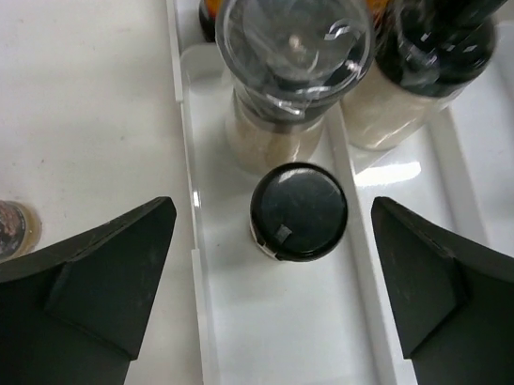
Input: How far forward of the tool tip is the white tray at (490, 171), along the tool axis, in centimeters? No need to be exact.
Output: About 9 cm along the axis.
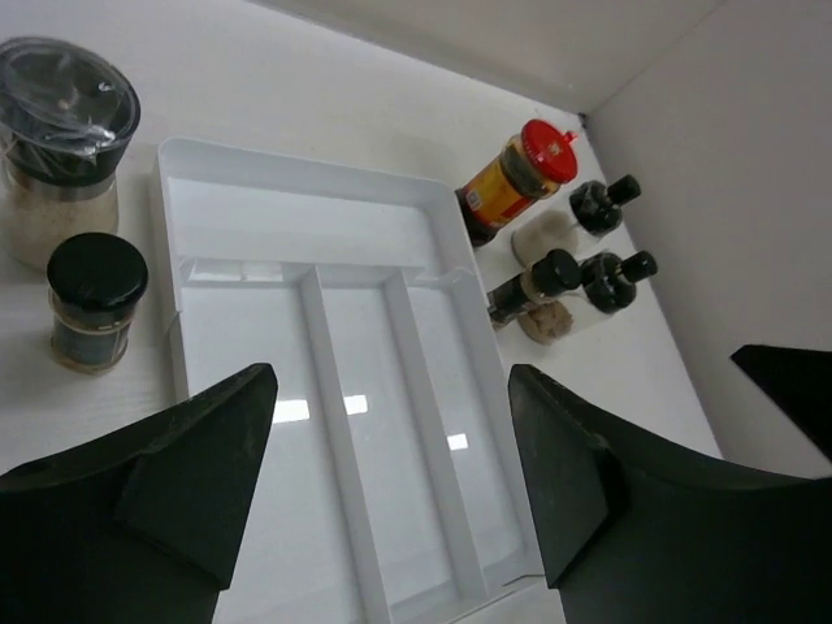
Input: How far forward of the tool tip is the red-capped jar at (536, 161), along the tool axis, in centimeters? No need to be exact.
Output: About 30 cm along the axis.
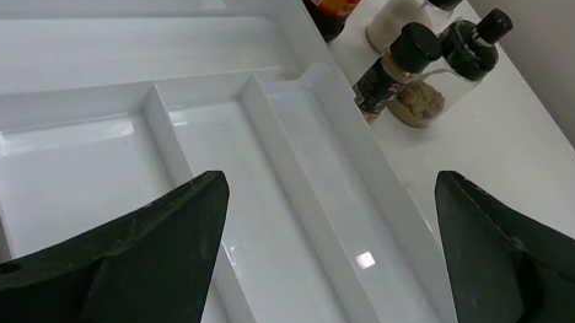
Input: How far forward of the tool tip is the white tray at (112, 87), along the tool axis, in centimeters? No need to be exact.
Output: About 13 cm along the axis.
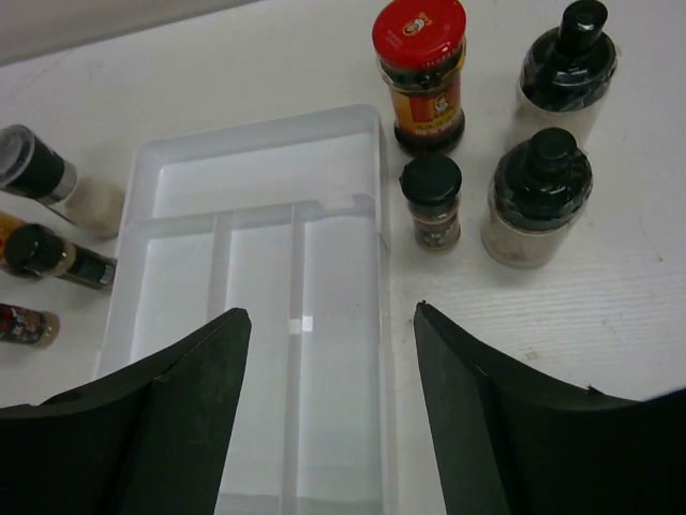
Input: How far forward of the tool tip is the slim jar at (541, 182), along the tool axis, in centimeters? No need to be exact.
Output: About 12 cm along the axis.
